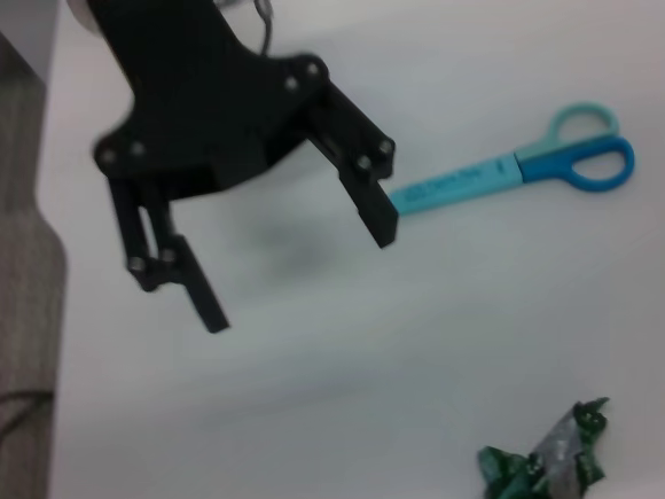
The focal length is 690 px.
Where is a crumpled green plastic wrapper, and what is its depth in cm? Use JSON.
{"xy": [534, 489], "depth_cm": 25.9}
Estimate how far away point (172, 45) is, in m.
0.236
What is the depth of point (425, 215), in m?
0.350
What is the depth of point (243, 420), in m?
0.315
